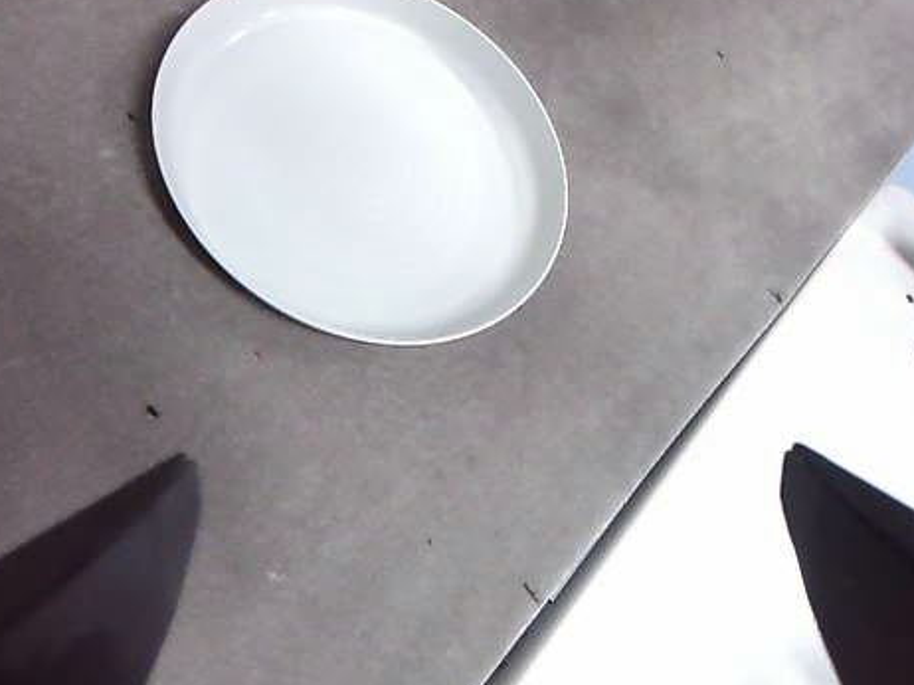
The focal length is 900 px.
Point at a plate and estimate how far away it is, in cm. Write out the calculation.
Location: (363, 159)
Opposite edges: (165, 59), (556, 255)
Apparent size = sqrt((556 - 165)^2 + (255 - 59)^2) = 437 px
Physical size: about 18.9 cm
Distance from the camera = focal length * physical size / apparent size = 900 * 18.9 / 437 = 38.9 cm
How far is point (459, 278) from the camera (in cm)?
40.1
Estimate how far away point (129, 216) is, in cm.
34.8
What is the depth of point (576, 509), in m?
0.38
